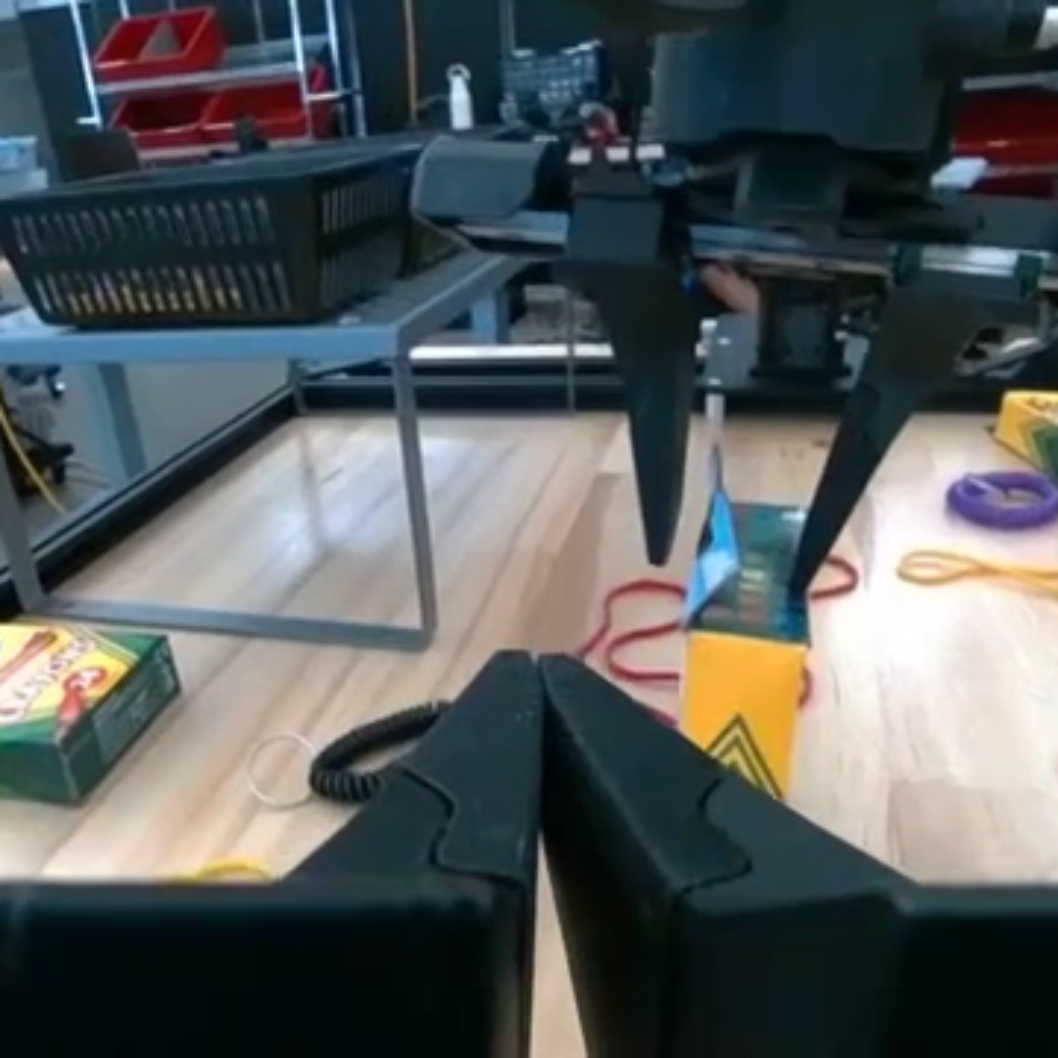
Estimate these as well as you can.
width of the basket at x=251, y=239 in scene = 58 millimetres
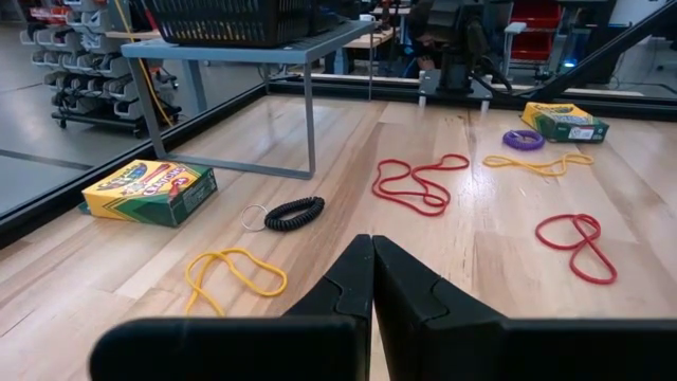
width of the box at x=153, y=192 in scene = 105 millimetres
